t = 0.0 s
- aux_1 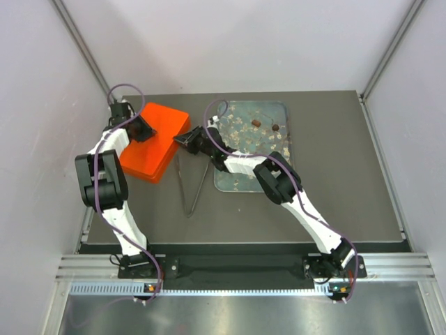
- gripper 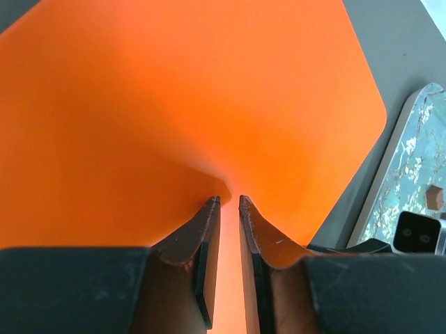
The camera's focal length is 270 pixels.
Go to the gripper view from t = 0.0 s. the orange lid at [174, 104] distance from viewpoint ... 13 cm
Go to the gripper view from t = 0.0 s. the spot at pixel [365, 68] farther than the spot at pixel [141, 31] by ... 7 cm
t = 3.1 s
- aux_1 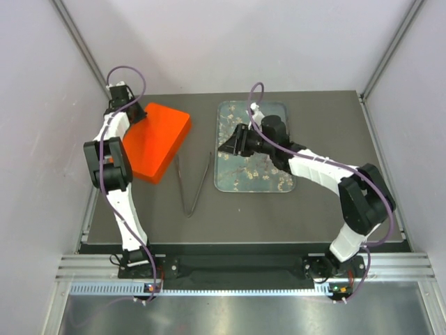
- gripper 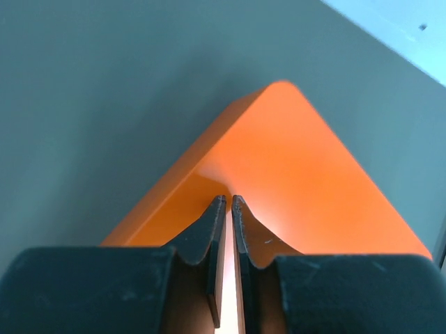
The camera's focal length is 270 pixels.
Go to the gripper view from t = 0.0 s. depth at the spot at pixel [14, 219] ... 11 cm
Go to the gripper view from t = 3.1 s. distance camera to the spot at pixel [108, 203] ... 19 cm
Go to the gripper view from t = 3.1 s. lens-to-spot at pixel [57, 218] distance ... 18 cm
